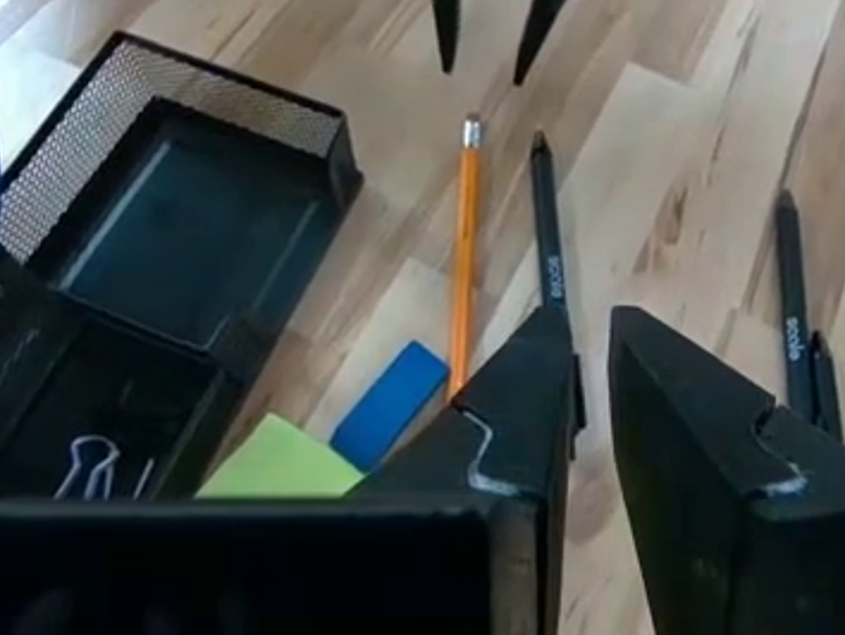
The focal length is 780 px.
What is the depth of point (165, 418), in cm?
27.7
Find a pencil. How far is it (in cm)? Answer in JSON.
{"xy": [461, 323], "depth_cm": 31.4}
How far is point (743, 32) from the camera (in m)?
0.405
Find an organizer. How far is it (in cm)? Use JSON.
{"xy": [46, 361], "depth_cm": 28.6}
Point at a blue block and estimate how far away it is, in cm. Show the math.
Pixel: (414, 375)
Edge pixels: (346, 459), (432, 354)
Size in the image = √((432 - 346)² + (459 - 354)²) = 136 px
Real size ≈ 5.0 cm
Depth = focal length × real size / size in the image = 780 × 5.0 / 136 = 28.7 cm
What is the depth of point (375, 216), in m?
0.337
